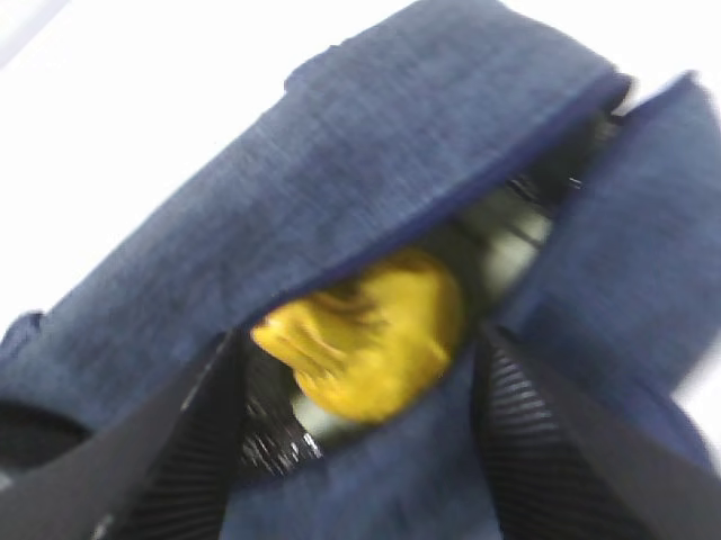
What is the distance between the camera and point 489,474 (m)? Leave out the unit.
0.108
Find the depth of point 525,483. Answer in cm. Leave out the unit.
8.9
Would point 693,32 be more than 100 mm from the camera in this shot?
Yes
